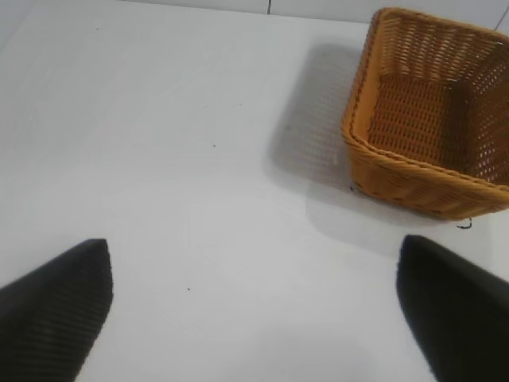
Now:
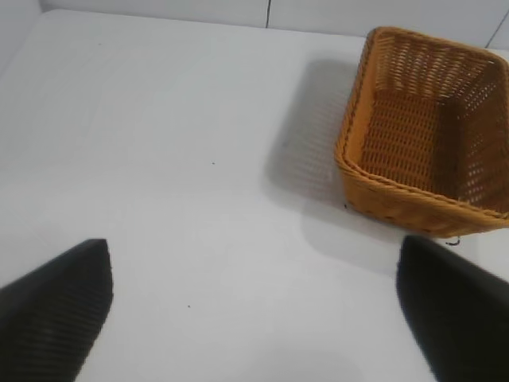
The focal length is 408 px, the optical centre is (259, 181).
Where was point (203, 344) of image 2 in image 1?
[203, 329]
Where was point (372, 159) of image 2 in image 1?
[379, 141]
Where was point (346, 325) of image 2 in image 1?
[354, 309]
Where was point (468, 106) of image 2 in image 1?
[476, 89]
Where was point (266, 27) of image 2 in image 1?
[268, 13]
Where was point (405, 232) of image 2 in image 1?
[413, 216]
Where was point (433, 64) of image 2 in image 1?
[441, 47]
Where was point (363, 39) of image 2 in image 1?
[366, 25]
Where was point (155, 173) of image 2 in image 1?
[154, 155]
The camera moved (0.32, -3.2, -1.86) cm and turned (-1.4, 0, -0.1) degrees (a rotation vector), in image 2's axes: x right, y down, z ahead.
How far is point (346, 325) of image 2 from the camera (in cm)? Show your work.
Same point in image 1: (354, 309)
Lens distortion: small
Corrected for the turn = (354, 309) rotated by (1.4, 0, 0.1) degrees = (353, 298)
Shift in y = 298 - 325 = -27 px
Pixels from centre = 298 - 181 = 117 px
Depth = (focal length * move down - pixels from centre * move ahead) / shift = (408 * (-3.2) - 117 * (-1.86)) / (-27) = (-1305.6 - (-217.62)) / (-27) = -1087.98 / (-27) = 40.3 cm
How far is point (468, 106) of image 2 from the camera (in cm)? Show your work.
Same point in image 1: (476, 89)
Lens distortion: small
Corrected for the turn = (476, 89) rotated by (1.4, 0, 0.1) degrees = (477, 79)
Shift in y = 79 - 106 = -27 px
Pixels from centre = 79 - 181 = -102 px
Depth = (focal length * move down - pixels from centre * move ahead) / shift = (408 * (-3.2) - (-102) * (-1.86)) / (-27) = (-1305.6 - 189.72) / (-27) = -1495.32 / (-27) = 55.4 cm
